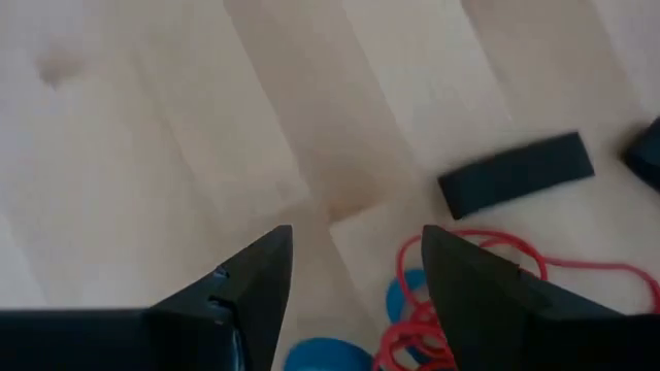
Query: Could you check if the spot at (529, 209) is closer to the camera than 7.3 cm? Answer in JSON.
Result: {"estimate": false}
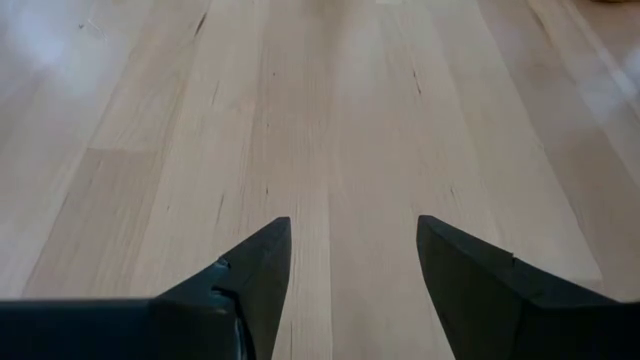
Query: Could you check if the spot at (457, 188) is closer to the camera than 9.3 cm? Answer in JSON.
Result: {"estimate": false}
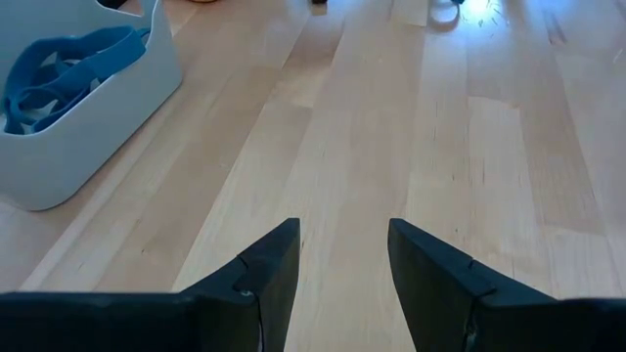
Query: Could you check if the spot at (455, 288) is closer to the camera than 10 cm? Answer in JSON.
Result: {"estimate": true}
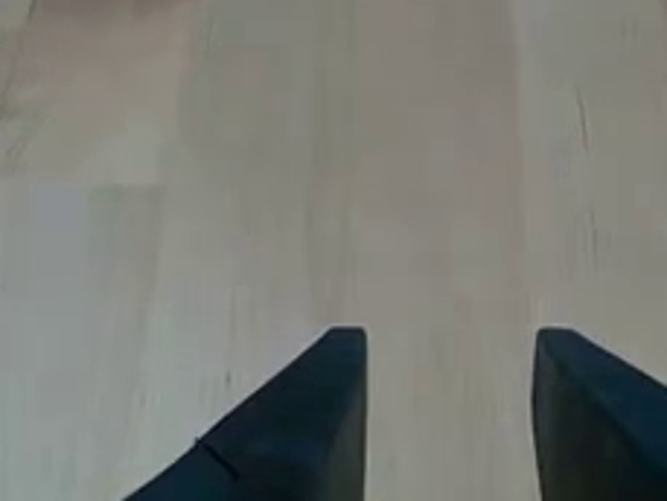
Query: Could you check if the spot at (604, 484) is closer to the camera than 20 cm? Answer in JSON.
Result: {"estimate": true}
